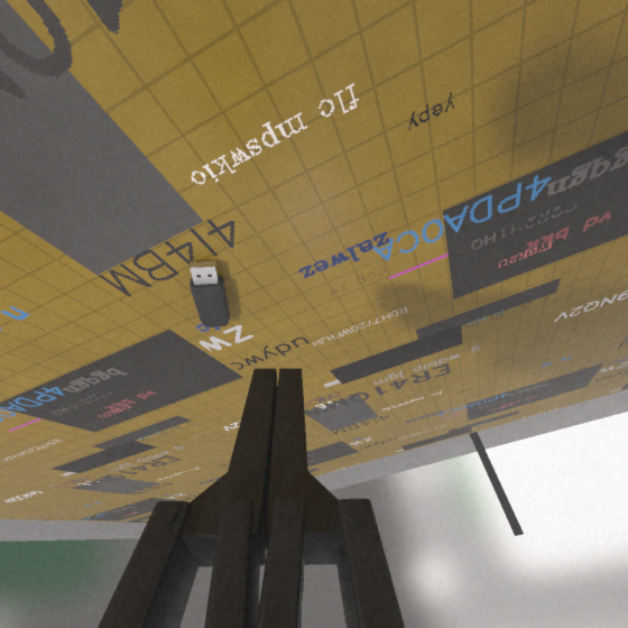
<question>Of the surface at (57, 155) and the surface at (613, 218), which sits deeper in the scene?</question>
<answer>the surface at (613, 218)</answer>
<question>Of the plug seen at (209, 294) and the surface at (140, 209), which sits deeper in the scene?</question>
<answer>the plug seen at (209, 294)</answer>
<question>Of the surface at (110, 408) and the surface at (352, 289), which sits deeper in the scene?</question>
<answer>the surface at (110, 408)</answer>
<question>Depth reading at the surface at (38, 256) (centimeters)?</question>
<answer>14.9 cm</answer>
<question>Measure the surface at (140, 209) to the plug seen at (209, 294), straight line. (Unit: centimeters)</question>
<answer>5.1 cm</answer>
